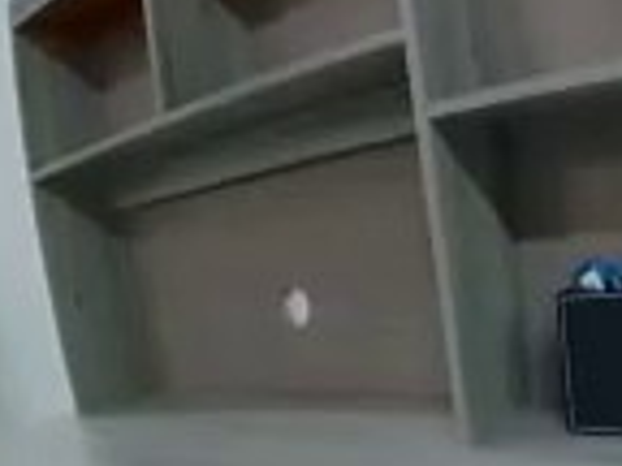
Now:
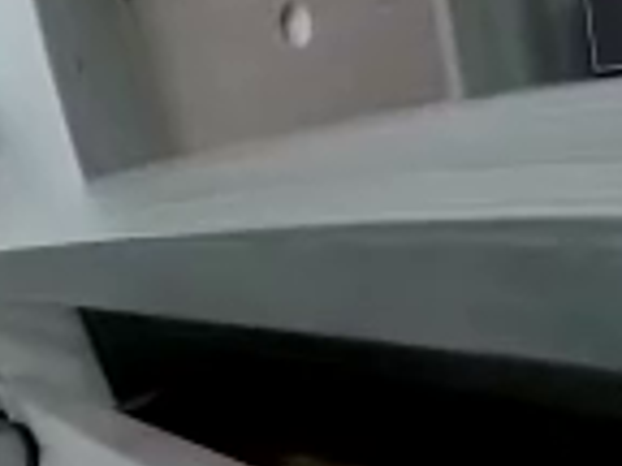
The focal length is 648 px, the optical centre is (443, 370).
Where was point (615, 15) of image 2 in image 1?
[589, 390]
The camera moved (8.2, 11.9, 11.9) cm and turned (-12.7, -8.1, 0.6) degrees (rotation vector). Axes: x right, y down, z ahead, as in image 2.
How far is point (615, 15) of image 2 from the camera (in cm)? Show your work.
Match in image 1: (589, 390)
Lens distortion: too large to triangulate
Depth ≈ 35.2 cm
